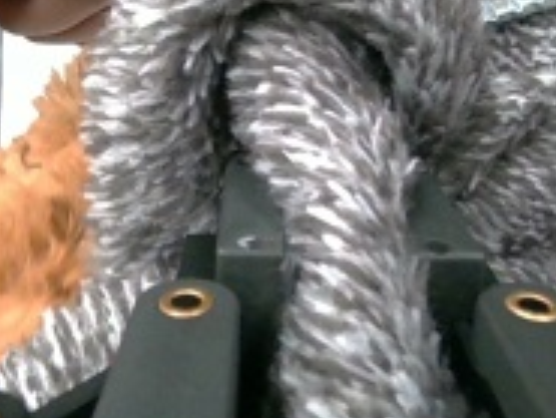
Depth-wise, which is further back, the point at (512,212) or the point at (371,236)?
the point at (512,212)
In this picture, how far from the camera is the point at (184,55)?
8.6 cm
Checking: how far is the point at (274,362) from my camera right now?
7.7 cm
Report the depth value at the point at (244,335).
7.8 cm
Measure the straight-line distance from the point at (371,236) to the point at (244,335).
1.9 cm
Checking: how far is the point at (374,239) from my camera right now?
7.7 cm
